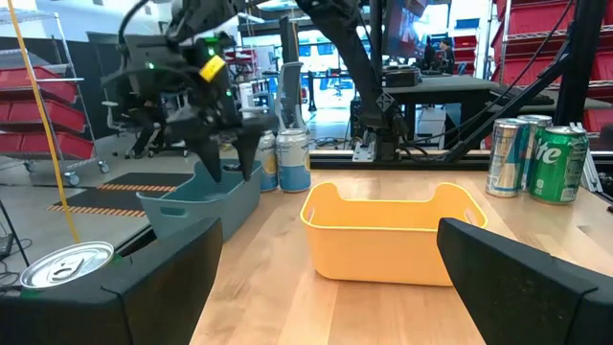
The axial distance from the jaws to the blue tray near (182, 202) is 29.0 cm.
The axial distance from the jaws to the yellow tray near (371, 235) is 19.0 cm.
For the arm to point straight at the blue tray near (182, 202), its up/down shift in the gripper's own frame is 12.5 cm down.
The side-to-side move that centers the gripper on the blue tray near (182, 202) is 18.5 cm left.
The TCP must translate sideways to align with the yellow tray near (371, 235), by 5.4 cm right.
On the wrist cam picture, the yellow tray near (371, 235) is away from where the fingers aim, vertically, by 11.6 cm down.
